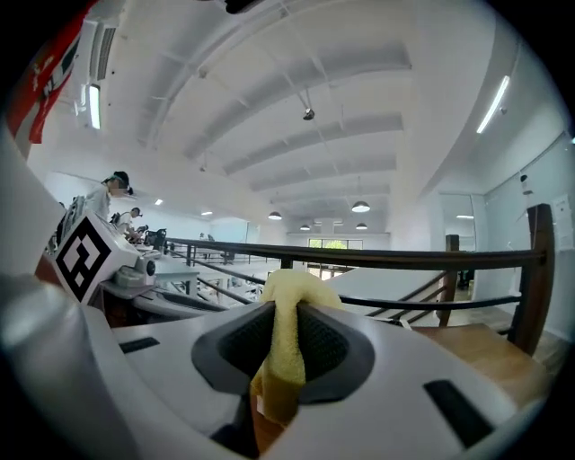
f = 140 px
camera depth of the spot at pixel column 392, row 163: 3.26m
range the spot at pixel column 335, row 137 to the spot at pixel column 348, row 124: 0.44m
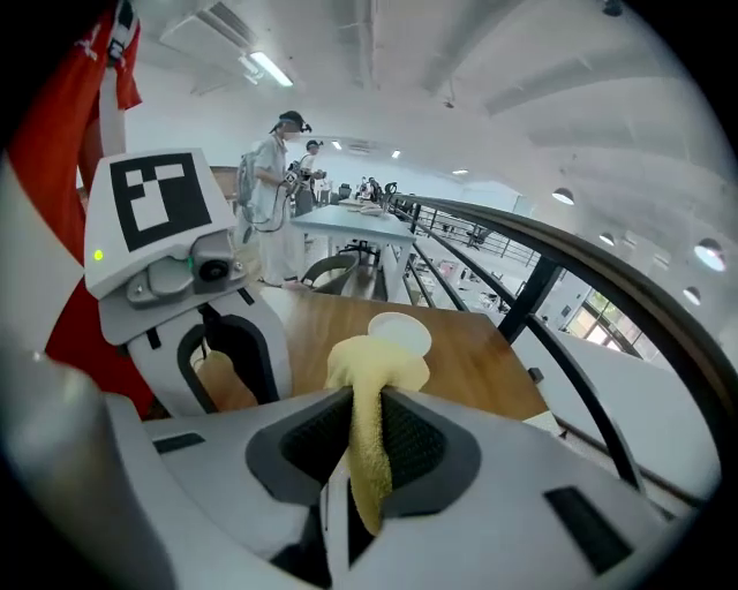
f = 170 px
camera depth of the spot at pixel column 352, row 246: 2.56m
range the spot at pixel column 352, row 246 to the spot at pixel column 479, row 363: 2.50m
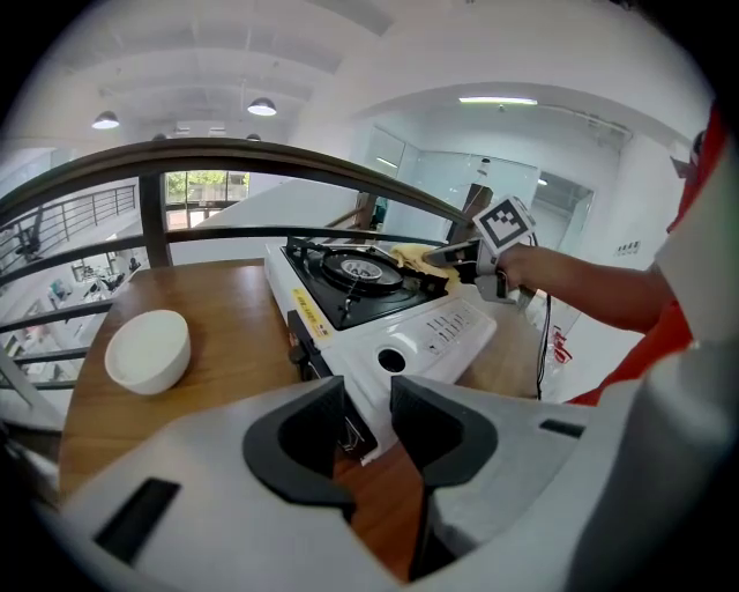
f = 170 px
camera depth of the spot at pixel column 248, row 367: 0.17m
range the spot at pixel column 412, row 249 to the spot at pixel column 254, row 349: 0.32m
